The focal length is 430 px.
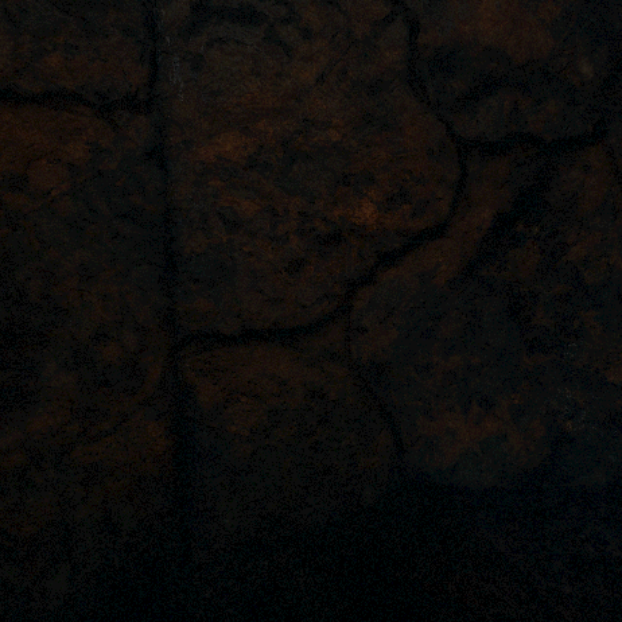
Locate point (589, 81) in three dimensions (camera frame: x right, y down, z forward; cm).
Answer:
(196, -160, 306)

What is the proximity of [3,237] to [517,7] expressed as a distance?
3.34 metres

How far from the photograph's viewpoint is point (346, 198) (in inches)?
104

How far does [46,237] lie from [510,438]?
3295 mm

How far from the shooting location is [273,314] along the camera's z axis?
2666 millimetres

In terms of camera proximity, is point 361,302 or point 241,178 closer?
point 241,178

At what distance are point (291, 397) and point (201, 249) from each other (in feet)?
3.39

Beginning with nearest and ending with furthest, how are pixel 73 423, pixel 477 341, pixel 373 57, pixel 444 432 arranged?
pixel 73 423 < pixel 373 57 < pixel 444 432 < pixel 477 341

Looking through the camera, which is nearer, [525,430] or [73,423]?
[73,423]

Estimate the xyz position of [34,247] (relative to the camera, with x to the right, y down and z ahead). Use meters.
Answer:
(-1.43, -0.32, 2.40)

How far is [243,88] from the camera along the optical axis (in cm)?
254

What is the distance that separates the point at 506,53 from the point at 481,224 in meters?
1.10

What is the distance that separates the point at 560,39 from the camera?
3.03 meters

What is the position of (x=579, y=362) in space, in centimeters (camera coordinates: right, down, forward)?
(210, 41, 320)

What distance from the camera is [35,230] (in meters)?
2.40

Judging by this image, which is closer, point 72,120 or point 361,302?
point 72,120

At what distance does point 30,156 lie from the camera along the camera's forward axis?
93.2 inches

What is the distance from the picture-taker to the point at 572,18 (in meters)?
3.02

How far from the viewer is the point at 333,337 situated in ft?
9.43

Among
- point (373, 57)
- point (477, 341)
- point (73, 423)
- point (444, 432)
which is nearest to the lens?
point (73, 423)

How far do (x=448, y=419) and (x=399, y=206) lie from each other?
1537mm

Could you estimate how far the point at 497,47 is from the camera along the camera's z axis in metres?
2.93

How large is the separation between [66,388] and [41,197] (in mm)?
1001
